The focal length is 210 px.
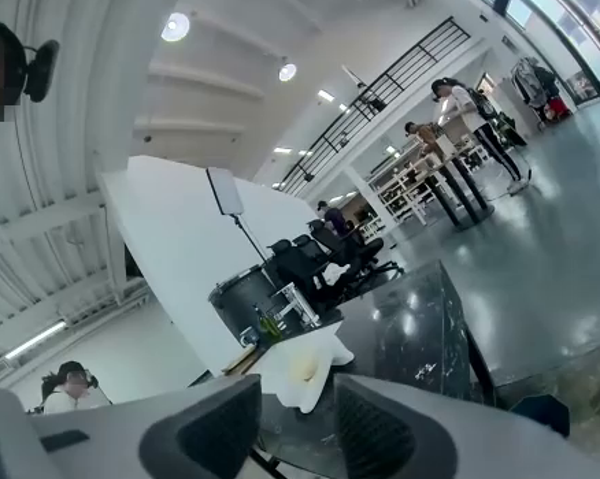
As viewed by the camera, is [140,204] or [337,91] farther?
[337,91]

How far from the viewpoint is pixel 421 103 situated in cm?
494.4

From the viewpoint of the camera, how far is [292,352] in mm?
640

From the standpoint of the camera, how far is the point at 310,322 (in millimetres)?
792

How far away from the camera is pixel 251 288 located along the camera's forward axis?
1.895 meters

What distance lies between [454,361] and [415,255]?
8.959ft

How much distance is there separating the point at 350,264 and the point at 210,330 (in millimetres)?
1481

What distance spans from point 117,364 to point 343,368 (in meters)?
5.221

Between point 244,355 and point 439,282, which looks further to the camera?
point 244,355

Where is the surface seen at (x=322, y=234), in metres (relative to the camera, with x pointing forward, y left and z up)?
(2.717, -0.295, 0.067)

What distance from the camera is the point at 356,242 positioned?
2.546m

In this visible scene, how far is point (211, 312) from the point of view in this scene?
63.03 inches

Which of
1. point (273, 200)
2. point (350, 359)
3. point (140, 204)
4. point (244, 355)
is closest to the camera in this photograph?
point (350, 359)

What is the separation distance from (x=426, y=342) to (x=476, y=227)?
247.1cm

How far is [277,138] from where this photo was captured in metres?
7.816

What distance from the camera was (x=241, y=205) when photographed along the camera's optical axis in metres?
1.833

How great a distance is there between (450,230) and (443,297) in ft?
9.045

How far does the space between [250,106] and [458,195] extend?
25.331 ft

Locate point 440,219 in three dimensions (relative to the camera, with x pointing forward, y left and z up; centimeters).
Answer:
(329.1, -245.2, 41.6)

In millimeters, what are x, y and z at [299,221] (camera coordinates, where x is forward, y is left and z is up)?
(4523, 14, 405)

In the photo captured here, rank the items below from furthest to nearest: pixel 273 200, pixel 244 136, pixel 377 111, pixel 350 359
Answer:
1. pixel 244 136
2. pixel 377 111
3. pixel 273 200
4. pixel 350 359

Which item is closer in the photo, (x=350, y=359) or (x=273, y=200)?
(x=350, y=359)

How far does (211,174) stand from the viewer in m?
1.613
